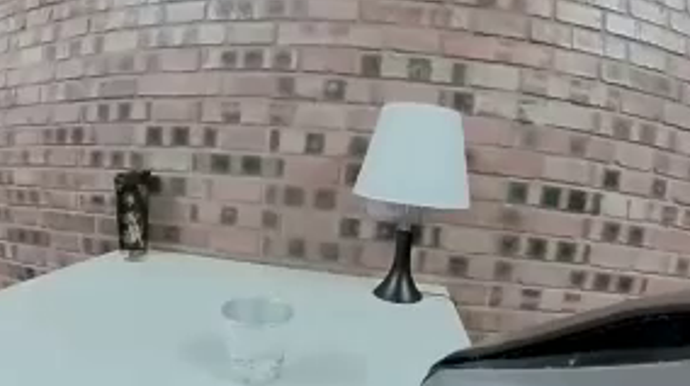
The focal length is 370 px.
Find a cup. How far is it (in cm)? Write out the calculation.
Pixel: (256, 319)
Endpoints: (257, 297), (257, 384)
Apparent span = 384 - 297 = 87 px
Physical span: about 9.5 cm
Depth = focal length * physical span / apparent span = 370 * 9.5 / 87 = 40.4 cm
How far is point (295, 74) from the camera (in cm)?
77.5
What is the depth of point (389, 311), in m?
0.660
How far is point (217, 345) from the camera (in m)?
0.463
